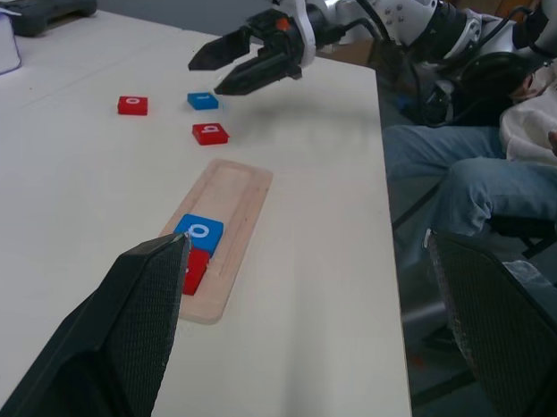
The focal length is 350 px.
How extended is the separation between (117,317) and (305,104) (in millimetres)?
409

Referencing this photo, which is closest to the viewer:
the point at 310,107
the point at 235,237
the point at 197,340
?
the point at 197,340

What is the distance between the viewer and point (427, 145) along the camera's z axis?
0.990 metres

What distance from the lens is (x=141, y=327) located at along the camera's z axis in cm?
6.9

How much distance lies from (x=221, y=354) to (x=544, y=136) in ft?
3.566

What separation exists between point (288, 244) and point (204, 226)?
0.057 m

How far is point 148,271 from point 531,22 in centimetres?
42.2

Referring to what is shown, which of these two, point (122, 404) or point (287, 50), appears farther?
point (287, 50)

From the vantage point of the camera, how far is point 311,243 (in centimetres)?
24.5

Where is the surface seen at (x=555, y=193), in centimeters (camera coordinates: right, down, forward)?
(68.6, -3.8, 86.1)

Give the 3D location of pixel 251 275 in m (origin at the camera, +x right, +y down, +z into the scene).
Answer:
(-0.016, 0.041, 0.212)

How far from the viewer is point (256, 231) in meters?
0.243

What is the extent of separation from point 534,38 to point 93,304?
43.0cm

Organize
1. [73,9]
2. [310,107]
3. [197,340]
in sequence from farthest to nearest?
[73,9] → [310,107] → [197,340]

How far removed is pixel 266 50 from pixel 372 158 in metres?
0.144

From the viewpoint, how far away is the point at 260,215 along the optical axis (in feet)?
0.847

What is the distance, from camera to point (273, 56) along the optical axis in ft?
1.028

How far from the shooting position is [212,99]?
0.382 m

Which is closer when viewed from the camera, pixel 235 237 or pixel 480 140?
pixel 235 237

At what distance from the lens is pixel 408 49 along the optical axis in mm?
360

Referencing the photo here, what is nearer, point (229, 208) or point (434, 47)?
point (229, 208)

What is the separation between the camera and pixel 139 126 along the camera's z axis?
33.4 cm

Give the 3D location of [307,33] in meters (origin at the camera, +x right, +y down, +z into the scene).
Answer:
(0.025, -0.157, 0.315)
